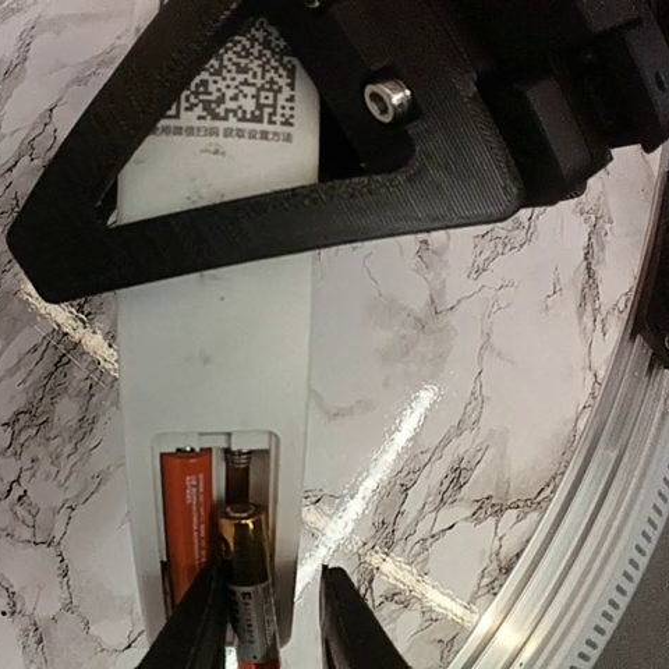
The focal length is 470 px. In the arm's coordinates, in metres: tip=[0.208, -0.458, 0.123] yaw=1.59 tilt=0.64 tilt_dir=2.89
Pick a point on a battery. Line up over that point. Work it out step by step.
Battery: at (241, 523)
Where the gripper would land: (272, 588)
Offset right in the picture ≈ -0.008 m
Offset up in the picture ≈ 0.017 m
Picture right, in the arm's axes = (cos(yaw), sin(yaw)) = (cos(1.59), sin(1.59)) = (-0.019, 1.000)
Picture up, in the arm's axes = (-sin(yaw), cos(yaw)) = (-1.000, -0.019)
Move = offset right × picture right + offset up × picture up = -0.008 × (-0.019, 1.000) + 0.017 × (-1.000, -0.019) = (-0.017, -0.008) m
New position = tip + move = (0.208, -0.458) + (-0.017, -0.008) = (0.191, -0.466) m
Length of the move = √((-0.017)² + (-0.008)²) = 0.019 m
Already lined up (within 0.02 m)? 0.019 < 0.02, so yes
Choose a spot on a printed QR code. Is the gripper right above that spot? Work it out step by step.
Printed QR code: at (248, 82)
Where the gripper would land: (272, 588)
Offset right in the picture ≈ -0.009 m
Offset up in the picture ≈ 0.092 m
Picture right, in the arm's axes = (cos(yaw), sin(yaw)) = (cos(1.59), sin(1.59)) = (-0.019, 1.000)
Picture up, in the arm's axes = (-sin(yaw), cos(yaw)) = (-1.000, -0.019)
Move = offset right × picture right + offset up × picture up = -0.009 × (-0.019, 1.000) + 0.092 × (-1.000, -0.019) = (-0.092, -0.011) m
New position = tip + move = (0.208, -0.458) + (-0.092, -0.011) = (0.116, -0.469) m
Length of the move = √((-0.092)² + (-0.011)²) = 0.093 m
Lined up (within 0.02 m)? 0.093 ≥ 0.02, so no
